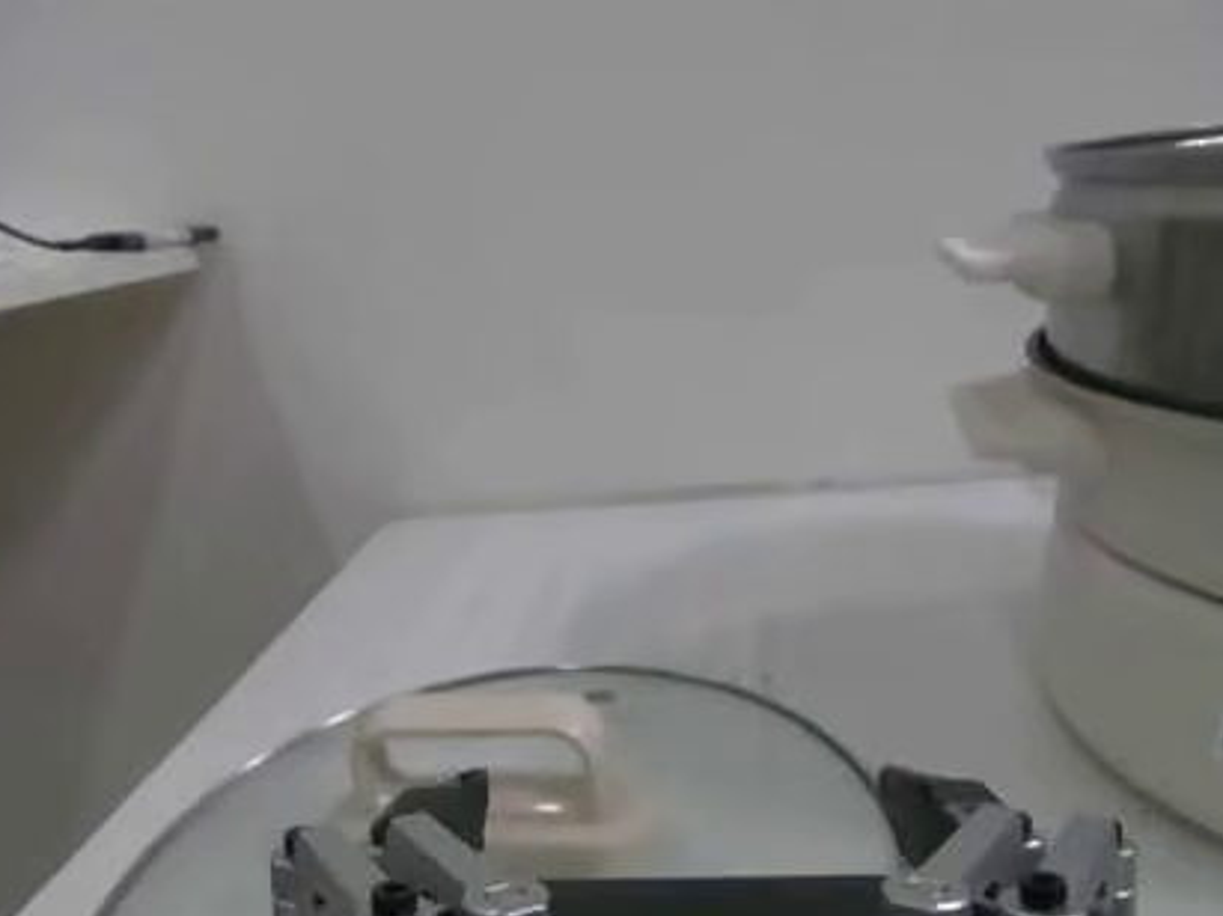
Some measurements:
Question: What's the overall length of the white handle located at (1048,251)?
Answer: 5.2 cm

Question: Which lies at the greater depth: the lid located at (730,789) or the white handle located at (1048,251)?
Answer: the lid

